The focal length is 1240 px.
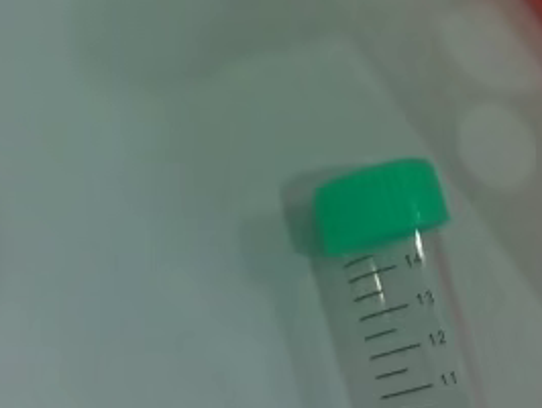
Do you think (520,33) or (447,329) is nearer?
(447,329)

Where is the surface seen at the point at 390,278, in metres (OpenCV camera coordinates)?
(0.019, 0.012, 0.195)

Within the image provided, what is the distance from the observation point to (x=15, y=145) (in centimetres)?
19.0

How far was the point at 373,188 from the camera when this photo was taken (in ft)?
0.625

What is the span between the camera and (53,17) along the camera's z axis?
0.197 m

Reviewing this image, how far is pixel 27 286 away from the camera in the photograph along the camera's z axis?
0.185 metres

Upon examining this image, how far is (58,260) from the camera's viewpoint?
7.40 inches

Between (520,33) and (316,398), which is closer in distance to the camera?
(316,398)

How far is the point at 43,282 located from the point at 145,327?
1.7cm

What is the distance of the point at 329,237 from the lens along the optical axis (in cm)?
19.5

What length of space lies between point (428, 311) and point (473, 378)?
2.2 cm

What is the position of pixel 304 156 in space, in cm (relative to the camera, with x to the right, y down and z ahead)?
(0.6, -0.8, 20.8)

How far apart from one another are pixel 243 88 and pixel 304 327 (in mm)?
41

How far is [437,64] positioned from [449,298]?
0.158 feet

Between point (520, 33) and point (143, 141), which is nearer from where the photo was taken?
point (143, 141)

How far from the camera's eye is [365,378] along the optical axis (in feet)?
0.657

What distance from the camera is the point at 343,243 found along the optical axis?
0.193 m

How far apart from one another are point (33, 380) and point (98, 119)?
4.1cm

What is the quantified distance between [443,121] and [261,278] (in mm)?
46

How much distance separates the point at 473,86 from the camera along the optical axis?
22.4 cm

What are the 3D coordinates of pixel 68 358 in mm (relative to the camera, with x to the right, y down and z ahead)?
(-30, 22, 185)
